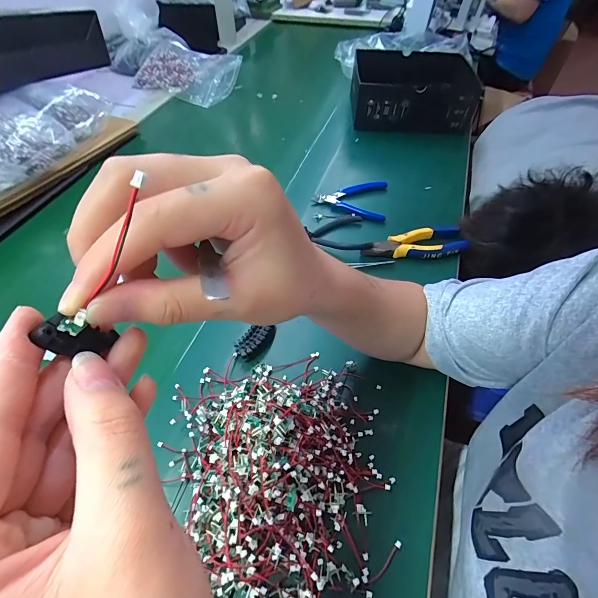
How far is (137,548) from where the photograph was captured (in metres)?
0.088

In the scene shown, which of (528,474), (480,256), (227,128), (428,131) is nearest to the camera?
(528,474)

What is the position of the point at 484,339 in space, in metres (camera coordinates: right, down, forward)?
(0.150, 0.032, 0.278)

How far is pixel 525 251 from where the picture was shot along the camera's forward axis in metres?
0.487

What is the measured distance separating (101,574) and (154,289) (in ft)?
0.274

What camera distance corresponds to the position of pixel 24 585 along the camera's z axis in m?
0.081

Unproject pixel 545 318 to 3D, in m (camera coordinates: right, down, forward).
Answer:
(0.166, 0.013, 0.233)

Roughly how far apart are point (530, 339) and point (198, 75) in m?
0.954

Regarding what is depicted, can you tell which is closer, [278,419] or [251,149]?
[278,419]

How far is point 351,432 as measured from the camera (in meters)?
0.348

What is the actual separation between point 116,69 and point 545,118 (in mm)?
1054

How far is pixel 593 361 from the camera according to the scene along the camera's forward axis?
0.214m

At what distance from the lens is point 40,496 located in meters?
0.112

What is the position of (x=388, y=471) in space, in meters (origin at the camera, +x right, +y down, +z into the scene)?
(0.085, 0.166, 0.332)

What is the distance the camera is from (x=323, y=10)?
4.058 feet

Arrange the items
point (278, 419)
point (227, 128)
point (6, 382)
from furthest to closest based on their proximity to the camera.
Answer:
point (227, 128) > point (278, 419) > point (6, 382)

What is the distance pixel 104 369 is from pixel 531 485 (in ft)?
0.877

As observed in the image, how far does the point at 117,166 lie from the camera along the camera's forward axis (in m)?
0.122

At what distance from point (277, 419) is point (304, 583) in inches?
4.98

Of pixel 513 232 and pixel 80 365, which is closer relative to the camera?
pixel 80 365

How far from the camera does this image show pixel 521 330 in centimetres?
25.3

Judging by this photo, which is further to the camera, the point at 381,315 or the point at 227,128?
the point at 227,128

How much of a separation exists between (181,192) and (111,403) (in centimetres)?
7.4
